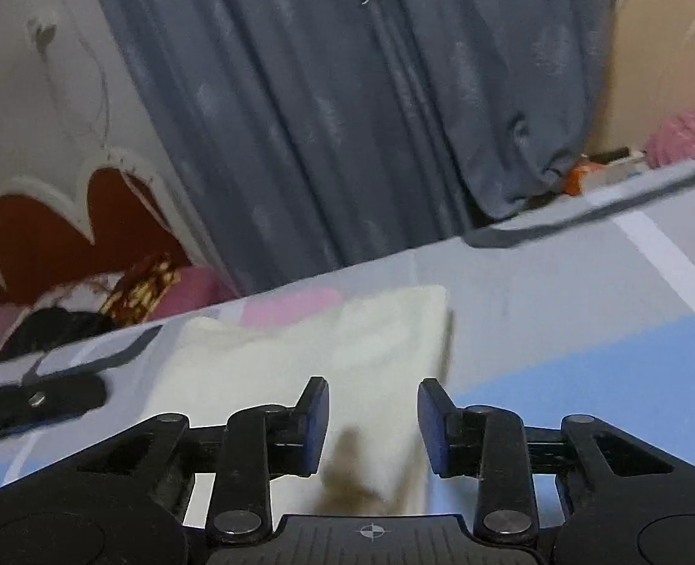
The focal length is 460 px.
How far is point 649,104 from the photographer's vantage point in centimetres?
95.5

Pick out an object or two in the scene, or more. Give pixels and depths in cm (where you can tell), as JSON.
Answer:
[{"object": "cream garment", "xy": [348, 339]}, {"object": "smooth printed cotton-like bedsheet", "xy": [650, 382], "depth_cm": 17.5}]

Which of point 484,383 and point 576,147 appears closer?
point 484,383

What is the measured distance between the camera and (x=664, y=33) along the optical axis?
852 millimetres

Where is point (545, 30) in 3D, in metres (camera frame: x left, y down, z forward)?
(-0.450, -0.586, 0.876)

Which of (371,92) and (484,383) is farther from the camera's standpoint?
(371,92)

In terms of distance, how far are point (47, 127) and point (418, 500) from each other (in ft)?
5.51

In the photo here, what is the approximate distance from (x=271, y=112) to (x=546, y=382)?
1060mm

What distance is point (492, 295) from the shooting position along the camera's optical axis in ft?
0.92

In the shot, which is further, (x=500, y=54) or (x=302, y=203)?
(x=302, y=203)

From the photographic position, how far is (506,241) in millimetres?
323

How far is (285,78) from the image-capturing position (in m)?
1.06

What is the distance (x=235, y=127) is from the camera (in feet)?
3.70

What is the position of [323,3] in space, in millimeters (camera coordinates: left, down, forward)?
(68, -688, 984)

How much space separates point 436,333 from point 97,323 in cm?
100.5

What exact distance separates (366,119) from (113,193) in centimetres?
84.1

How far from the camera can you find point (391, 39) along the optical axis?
99.7cm

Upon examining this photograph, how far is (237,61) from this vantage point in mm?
1035
